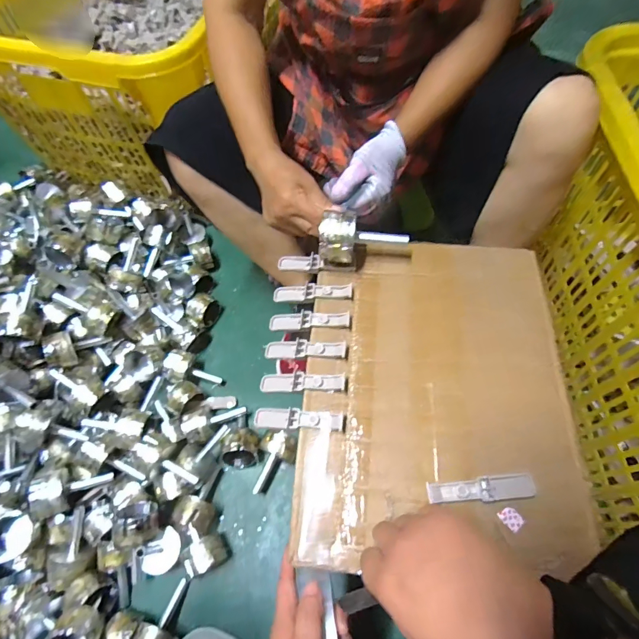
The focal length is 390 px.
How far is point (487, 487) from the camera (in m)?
0.355
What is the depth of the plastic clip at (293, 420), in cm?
40.9
